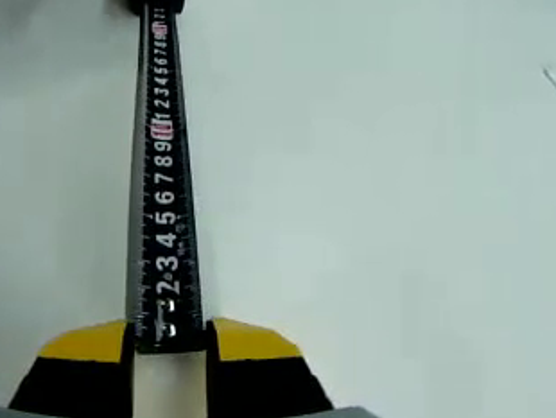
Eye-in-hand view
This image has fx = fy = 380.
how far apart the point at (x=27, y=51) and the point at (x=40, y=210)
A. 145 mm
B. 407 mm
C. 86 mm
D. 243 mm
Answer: A. 145 mm
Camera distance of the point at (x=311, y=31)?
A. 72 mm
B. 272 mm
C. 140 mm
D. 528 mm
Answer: B. 272 mm
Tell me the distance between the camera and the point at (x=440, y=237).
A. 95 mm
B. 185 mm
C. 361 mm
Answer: B. 185 mm
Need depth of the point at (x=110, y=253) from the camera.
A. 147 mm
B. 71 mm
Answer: A. 147 mm
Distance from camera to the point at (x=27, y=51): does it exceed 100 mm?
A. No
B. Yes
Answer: B. Yes
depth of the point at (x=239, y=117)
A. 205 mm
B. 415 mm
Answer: A. 205 mm
